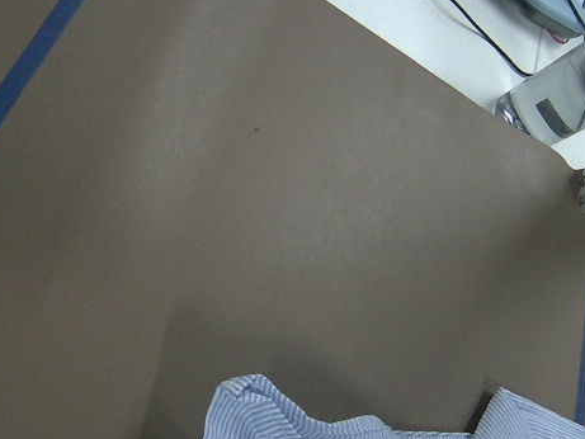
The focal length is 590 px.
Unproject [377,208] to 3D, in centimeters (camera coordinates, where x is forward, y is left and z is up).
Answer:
(36.6, -5.2, 0.7)

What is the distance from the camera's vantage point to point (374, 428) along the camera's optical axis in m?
0.30

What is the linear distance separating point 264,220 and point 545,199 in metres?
0.23

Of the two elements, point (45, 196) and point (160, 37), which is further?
point (160, 37)

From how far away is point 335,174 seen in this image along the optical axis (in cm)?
35.9

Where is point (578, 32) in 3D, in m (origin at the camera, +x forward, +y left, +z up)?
(0.665, -0.315, 0.207)

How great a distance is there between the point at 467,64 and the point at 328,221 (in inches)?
13.47

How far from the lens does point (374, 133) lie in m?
0.38

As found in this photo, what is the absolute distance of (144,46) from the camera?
1.054 ft

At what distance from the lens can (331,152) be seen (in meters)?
0.36

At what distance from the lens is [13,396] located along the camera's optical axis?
0.24m

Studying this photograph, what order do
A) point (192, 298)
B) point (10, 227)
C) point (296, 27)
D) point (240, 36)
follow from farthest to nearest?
point (296, 27)
point (240, 36)
point (192, 298)
point (10, 227)

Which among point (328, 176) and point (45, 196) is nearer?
point (45, 196)

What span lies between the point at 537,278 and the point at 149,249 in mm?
273

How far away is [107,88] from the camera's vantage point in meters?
0.30

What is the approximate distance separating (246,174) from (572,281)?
259 mm

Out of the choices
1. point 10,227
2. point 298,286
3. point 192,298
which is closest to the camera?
point 10,227

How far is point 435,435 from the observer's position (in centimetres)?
33.8

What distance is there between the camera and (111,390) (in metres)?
0.26

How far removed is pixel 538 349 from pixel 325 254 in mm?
169

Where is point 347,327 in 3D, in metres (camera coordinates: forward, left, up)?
(0.332, -0.030, -0.061)

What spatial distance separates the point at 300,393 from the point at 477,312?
14.0cm

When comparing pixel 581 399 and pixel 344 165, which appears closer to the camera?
pixel 344 165
